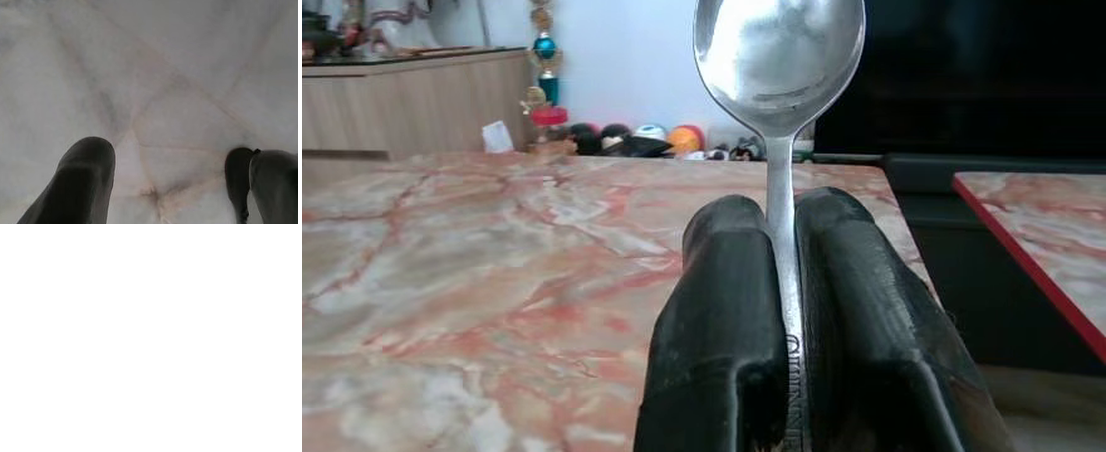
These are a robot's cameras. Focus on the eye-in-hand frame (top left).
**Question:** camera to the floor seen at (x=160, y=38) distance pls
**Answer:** 26.4 inches

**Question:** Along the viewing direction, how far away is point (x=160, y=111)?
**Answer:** 26.0 inches

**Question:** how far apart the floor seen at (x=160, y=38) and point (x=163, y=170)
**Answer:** 10.8 inches

